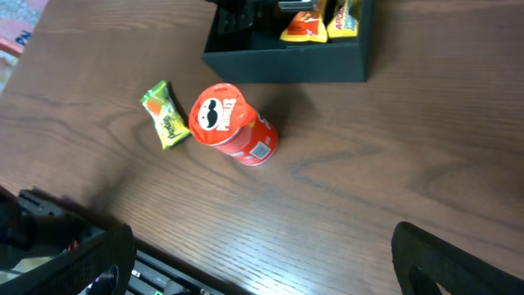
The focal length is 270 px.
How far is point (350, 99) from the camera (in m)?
0.33
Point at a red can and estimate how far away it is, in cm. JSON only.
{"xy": [228, 126], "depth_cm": 27.5}
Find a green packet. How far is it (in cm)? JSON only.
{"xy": [157, 102], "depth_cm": 44.1}
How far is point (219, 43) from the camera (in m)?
0.38
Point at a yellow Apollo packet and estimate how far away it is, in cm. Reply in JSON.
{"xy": [342, 27], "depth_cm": 33.5}
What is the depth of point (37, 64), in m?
0.71
